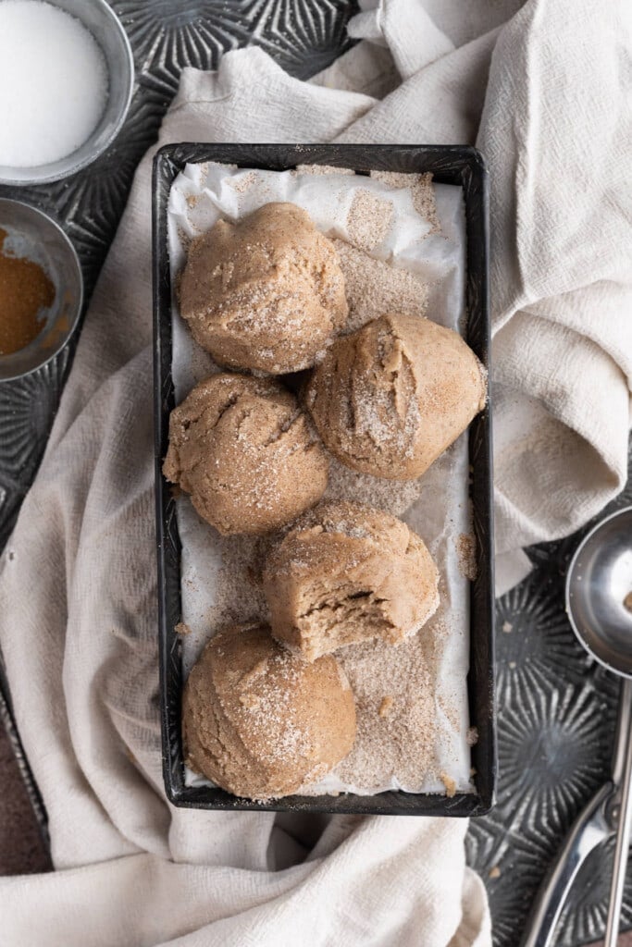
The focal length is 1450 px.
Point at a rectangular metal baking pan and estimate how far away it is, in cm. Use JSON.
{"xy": [479, 488], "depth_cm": 52.1}
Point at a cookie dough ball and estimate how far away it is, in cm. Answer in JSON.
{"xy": [396, 396], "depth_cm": 48.9}
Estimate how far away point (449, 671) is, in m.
0.532
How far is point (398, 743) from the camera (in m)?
0.536
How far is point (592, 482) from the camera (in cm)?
58.1
